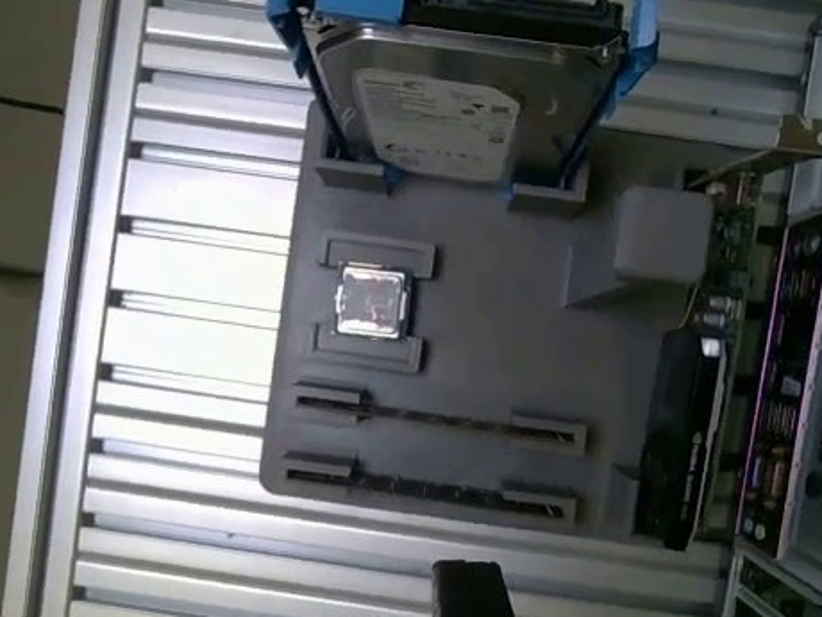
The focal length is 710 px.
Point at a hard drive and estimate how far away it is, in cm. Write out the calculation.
Pixel: (445, 79)
Opposite edges: (290, 50), (619, 99)
Size in the image = √((619 − 290)² + (99 − 50)²) = 333 px
Actual size ≈ 11.0 cm
Depth = focal length × actual size / size in the image = 710 × 11.0 / 333 = 23.5 cm
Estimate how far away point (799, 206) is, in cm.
34.9
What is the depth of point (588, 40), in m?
0.209
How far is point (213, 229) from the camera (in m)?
0.368
